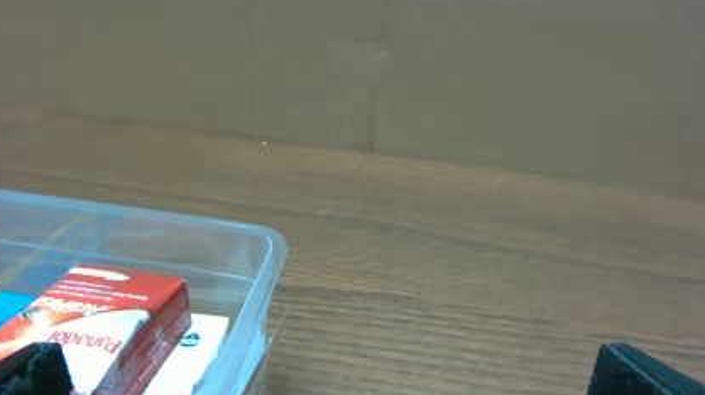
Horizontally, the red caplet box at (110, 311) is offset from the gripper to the left.
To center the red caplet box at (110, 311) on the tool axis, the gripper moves 0.104 m left and 0.101 m down.
